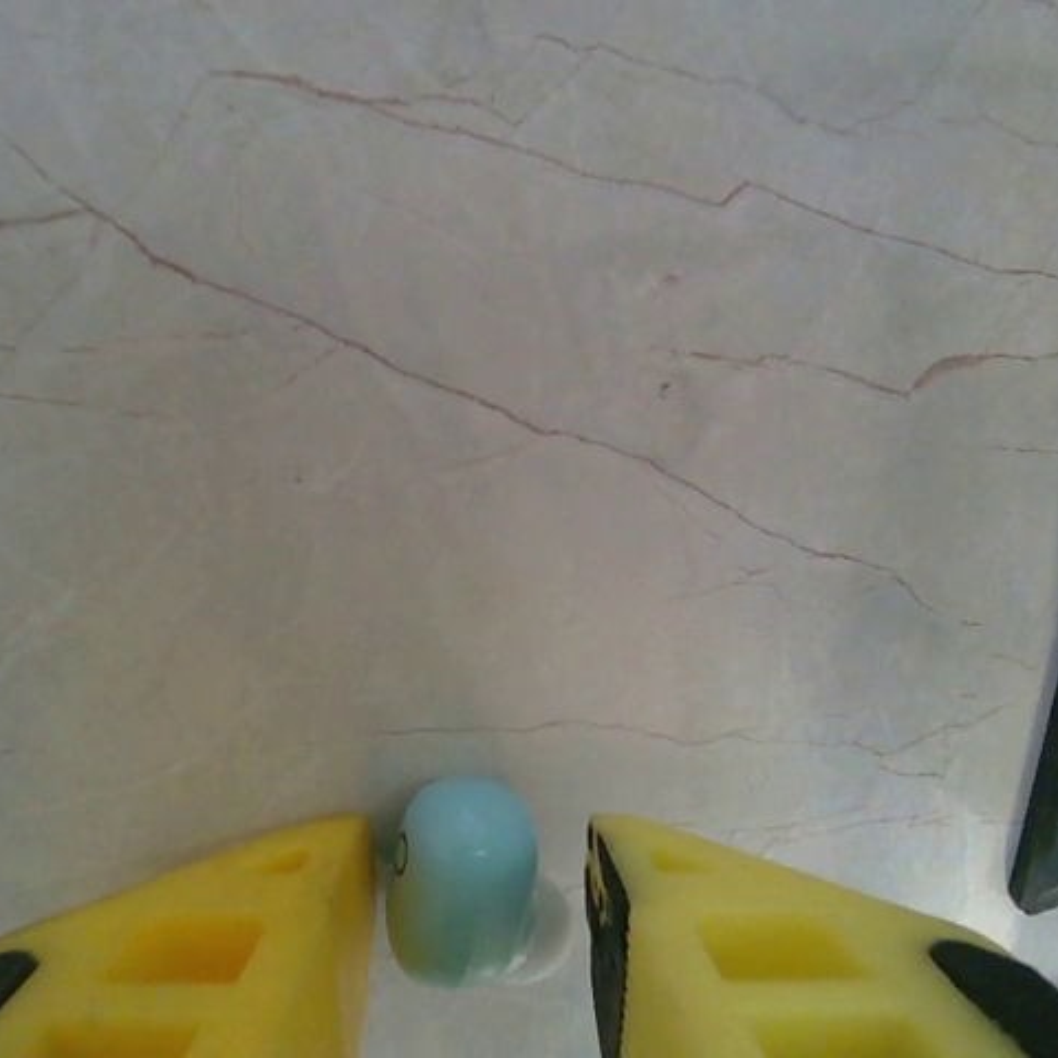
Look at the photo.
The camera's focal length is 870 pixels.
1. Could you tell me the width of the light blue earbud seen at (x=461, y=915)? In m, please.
About 0.015 metres.
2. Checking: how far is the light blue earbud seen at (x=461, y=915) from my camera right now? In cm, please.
About 8.5 centimetres.
